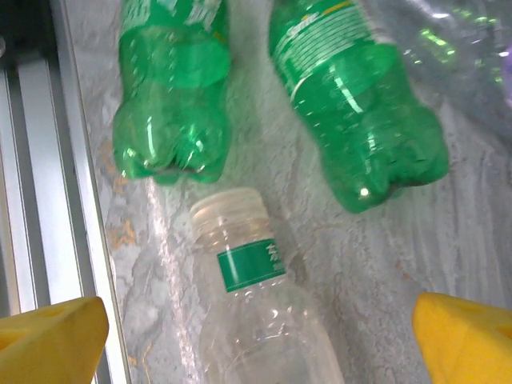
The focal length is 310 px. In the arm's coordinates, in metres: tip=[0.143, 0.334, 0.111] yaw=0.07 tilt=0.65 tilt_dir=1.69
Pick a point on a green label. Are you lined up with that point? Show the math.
Green label: at (251, 265)
Spot straight below the gripper: (265, 292)
Gap right in the picture ≈ -0.006 m
Gap up in the picture ≈ 0.012 m
Picture right, in the arm's axes = (cos(yaw), sin(yaw)) = (cos(0.07), sin(0.07)) = (0.998, 0.070)
Picture up, in the arm's axes = (-sin(yaw), cos(yaw)) = (-0.070, 0.998)
Move = gap right × picture right + gap up × picture up = -0.006 × (0.998, 0.070) + 0.012 × (-0.070, 0.998) = (-0.007, 0.012) m
Goal = tip + move = (0.143, 0.334) + (-0.007, 0.012) = (0.136, 0.346) m
Distance to move = √((-0.007)² + 0.012²) = 0.014 m
Lined up (within 0.02 m)? 0.014 < 0.02, so yes
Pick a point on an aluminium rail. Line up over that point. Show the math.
Aluminium rail: at (31, 161)
Spot straight below the gripper: (265, 292)
Gap right in the picture ≈ -0.152 m
Gap up in the picture ≈ 0.080 m
Picture right, in the arm's axes = (cos(yaw), sin(yaw)) = (cos(0.07), sin(0.07)) = (0.998, 0.070)
Picture up, in the arm's axes = (-sin(yaw), cos(yaw)) = (-0.070, 0.998)
Move = gap right × picture right + gap up × picture up = -0.152 × (0.998, 0.070) + 0.080 × (-0.070, 0.998) = (-0.157, 0.069) m
Goal = tip + move = (0.143, 0.334) + (-0.157, 0.069) = (-0.014, 0.403) m
Distance to move = √((-0.157)² + 0.069²) = 0.171 m
Lined up before moving (within 0.02 m)? 0.171 ≥ 0.02, so no
